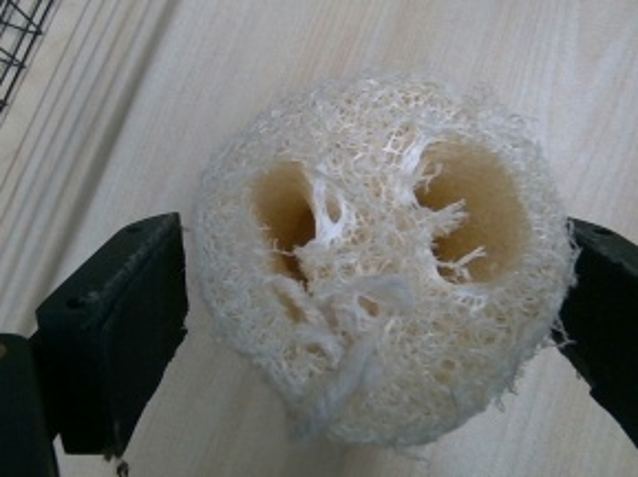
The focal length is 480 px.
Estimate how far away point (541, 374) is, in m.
0.15
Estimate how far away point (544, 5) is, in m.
0.17
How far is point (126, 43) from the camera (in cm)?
16.0
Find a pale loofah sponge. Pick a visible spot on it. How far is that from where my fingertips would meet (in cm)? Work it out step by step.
Where the fingertips would meet: pixel (358, 244), depth ≈ 11.4 cm
Pale loofah sponge: pixel (387, 252), depth ≈ 7.5 cm
Forward = object depth - fingertip depth = 7.5 - 11.4 = -3.9 cm
Right of the fingertips ≈ 0.1 cm
Down from the fingertips ≈ -0.1 cm
Straight-line distance = √(forward² + right² + down²) = √((-3.9)² + 0.1² + (-0.1)²) = 3.9 cm
